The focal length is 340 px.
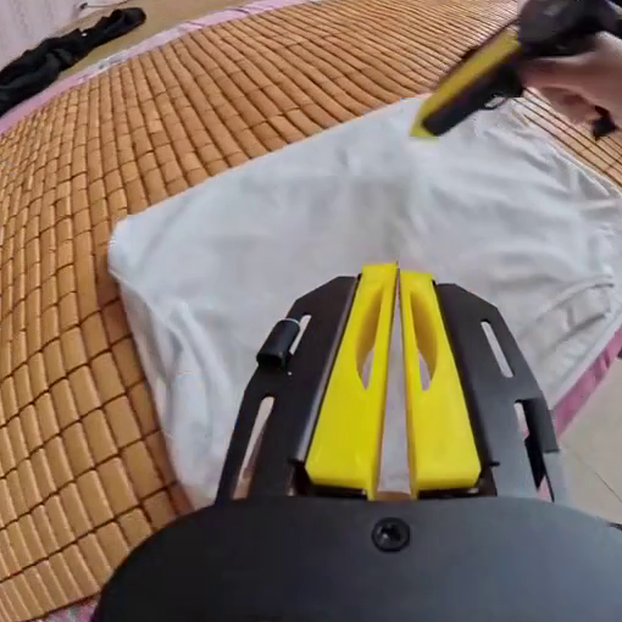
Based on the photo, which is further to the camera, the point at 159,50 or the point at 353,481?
the point at 159,50

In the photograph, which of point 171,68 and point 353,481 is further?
point 171,68

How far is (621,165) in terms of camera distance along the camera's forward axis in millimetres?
296

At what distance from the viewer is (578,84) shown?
0.130m

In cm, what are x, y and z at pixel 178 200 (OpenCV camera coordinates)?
(-13.9, -10.6, 33.2)

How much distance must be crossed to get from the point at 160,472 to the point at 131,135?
0.440 meters

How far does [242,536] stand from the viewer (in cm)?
5.3

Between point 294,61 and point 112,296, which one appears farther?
point 294,61

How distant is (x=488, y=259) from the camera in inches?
10.23

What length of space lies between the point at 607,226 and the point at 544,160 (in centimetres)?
10.6

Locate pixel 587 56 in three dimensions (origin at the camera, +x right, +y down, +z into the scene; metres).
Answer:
(0.154, -0.150, 0.118)

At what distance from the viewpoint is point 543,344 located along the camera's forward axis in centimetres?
22.6

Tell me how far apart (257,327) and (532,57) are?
0.266m

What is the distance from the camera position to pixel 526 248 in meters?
0.258

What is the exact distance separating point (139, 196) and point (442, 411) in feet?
1.318

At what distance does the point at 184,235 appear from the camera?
314 mm

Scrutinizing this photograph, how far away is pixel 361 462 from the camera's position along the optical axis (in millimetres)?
66

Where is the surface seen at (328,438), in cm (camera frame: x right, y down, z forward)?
(0.3, 2.7, 7.2)

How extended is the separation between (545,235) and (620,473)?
864mm

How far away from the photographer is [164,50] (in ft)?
1.949

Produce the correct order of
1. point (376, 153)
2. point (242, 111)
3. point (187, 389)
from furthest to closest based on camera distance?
point (242, 111) > point (376, 153) > point (187, 389)

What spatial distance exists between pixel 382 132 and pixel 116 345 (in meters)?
0.346

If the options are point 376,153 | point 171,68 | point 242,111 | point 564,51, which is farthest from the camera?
point 171,68
